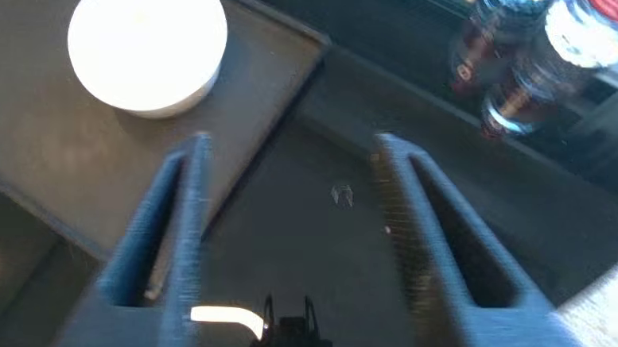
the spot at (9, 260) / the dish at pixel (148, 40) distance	21.0 centimeters
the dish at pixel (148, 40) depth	42.0 centimeters
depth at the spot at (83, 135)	39.8 centimeters
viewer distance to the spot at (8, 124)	39.9 centimeters
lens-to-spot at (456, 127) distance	41.8 centimeters
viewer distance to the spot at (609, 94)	43.1 centimeters
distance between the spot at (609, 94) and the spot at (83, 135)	42.2 centimeters
